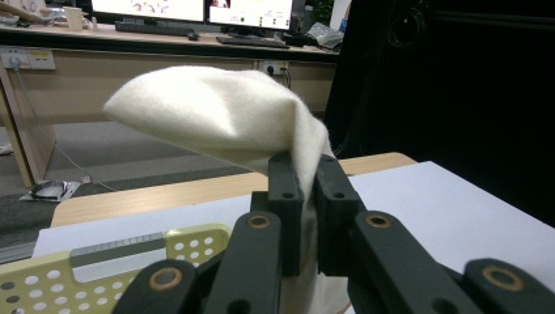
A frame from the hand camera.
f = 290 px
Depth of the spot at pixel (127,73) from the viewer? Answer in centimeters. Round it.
143 centimeters
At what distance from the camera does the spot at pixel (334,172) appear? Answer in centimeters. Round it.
10 centimeters
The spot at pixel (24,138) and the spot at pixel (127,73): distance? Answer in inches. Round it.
23 inches
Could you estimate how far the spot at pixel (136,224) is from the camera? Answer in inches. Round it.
16 inches
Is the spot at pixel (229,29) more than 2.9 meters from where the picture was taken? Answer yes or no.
no
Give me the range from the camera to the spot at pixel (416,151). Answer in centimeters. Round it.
134 centimeters
